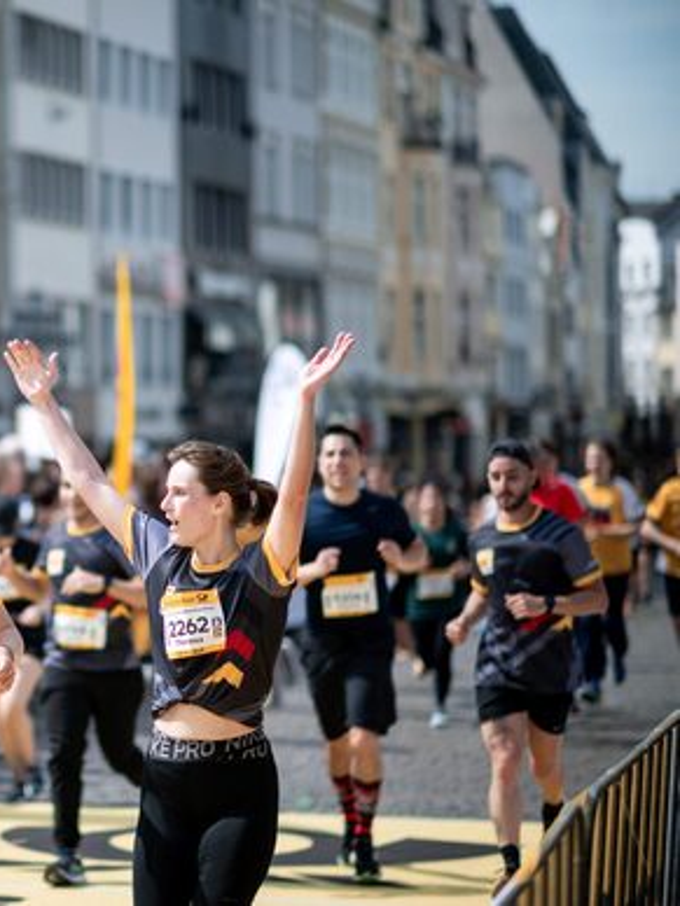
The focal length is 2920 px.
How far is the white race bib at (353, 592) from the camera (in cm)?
1337.5
